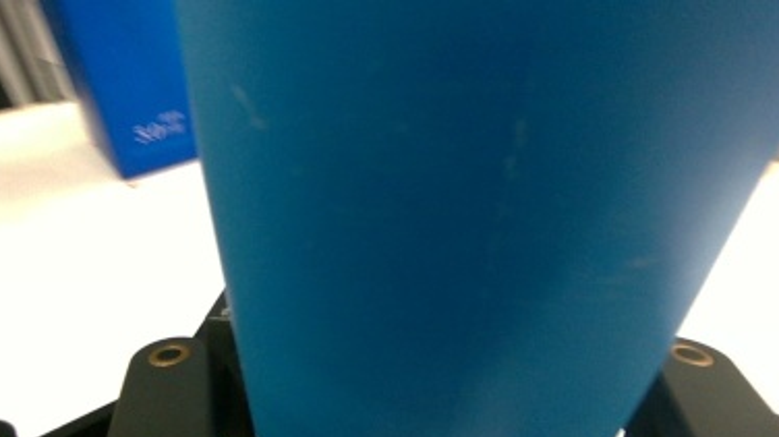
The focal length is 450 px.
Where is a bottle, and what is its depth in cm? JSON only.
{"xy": [458, 187], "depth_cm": 3.8}
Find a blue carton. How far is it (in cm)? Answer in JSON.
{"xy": [131, 94], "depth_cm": 29.7}
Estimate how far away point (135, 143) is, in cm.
31.4
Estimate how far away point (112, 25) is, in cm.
27.2
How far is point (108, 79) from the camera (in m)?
0.285
